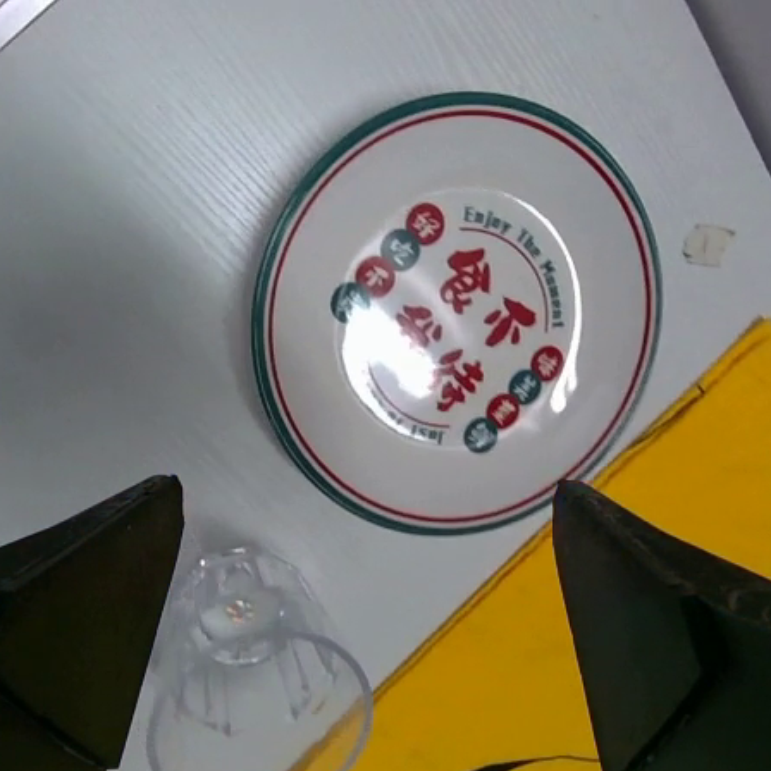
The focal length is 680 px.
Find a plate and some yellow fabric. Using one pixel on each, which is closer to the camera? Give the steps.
Plate: at (456, 308), depth ≈ 31.9 cm
Yellow fabric: at (742, 470), depth ≈ 40.3 cm
Compare the depths: 31.9 < 40.3
Answer: plate
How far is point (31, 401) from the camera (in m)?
0.28
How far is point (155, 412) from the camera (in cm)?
29.5
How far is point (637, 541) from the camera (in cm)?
10.4
